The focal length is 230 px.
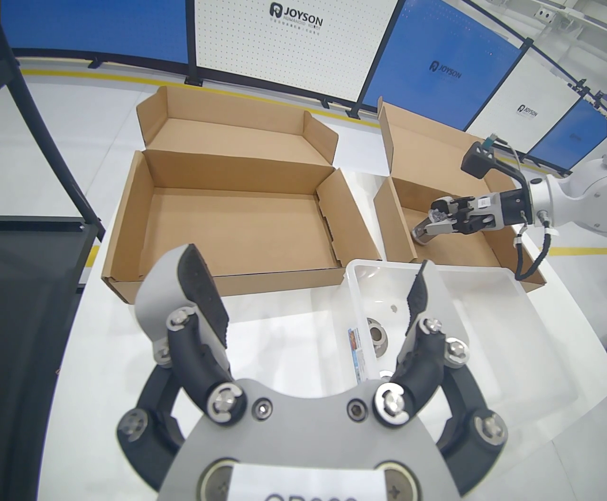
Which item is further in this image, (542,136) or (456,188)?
(542,136)

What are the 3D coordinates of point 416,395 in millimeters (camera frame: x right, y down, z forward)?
(32, 41, 63)

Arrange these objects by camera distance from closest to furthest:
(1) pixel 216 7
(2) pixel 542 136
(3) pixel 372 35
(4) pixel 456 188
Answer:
(4) pixel 456 188 < (1) pixel 216 7 < (3) pixel 372 35 < (2) pixel 542 136

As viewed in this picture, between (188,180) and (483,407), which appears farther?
(188,180)

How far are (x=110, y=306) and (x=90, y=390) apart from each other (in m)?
0.09

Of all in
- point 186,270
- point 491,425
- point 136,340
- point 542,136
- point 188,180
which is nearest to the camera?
point 491,425

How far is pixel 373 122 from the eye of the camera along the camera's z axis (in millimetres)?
2037

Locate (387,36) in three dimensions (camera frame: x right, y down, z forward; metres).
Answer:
(0.623, -1.580, 1.563)

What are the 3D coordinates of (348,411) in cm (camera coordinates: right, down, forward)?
(1.3, 4.4, 6.1)

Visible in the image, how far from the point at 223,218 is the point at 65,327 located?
1.154 feet

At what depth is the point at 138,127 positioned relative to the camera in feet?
4.20

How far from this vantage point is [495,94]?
1971 mm

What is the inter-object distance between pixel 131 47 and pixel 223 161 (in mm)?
1897

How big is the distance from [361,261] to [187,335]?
0.738 ft

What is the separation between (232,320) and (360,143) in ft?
6.01

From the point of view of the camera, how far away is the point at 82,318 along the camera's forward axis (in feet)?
0.81

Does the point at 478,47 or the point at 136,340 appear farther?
the point at 478,47

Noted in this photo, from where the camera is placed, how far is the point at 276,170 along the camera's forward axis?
39.9cm

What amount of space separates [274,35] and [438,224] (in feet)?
6.11

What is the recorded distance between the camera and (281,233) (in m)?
0.39

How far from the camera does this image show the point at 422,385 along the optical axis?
0.07 m

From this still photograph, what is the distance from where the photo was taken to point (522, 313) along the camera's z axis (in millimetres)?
319

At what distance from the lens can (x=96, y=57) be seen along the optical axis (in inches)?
55.32
